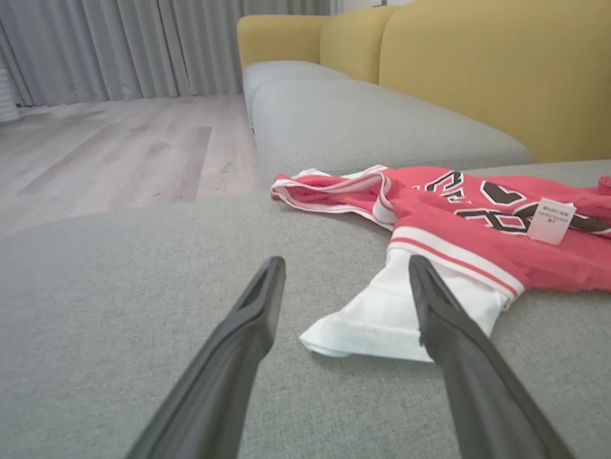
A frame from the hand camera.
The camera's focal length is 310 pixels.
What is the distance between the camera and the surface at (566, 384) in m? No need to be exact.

0.14 meters

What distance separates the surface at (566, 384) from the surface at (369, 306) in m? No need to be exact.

0.11 meters

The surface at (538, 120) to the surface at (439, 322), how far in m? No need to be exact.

0.79 meters

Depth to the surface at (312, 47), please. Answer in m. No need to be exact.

2.43 meters

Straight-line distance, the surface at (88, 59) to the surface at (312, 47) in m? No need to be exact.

2.06 meters

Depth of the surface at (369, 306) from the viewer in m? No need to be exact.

0.17 meters

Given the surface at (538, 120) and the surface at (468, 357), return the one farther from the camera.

The surface at (538, 120)

